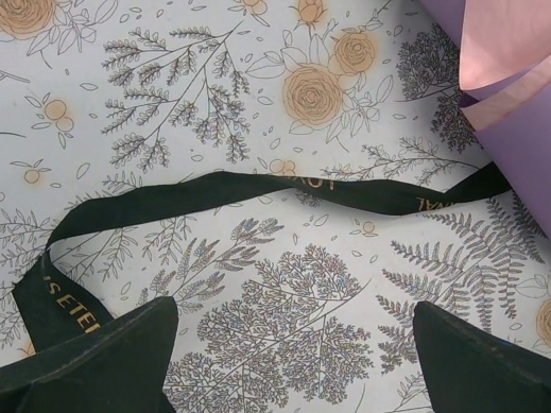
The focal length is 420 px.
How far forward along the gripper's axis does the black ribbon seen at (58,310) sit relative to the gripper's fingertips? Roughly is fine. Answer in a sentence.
The fingertips would draw even with the black ribbon seen at (58,310) after a forward move of 2 in.
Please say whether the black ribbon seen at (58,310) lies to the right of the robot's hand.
No.
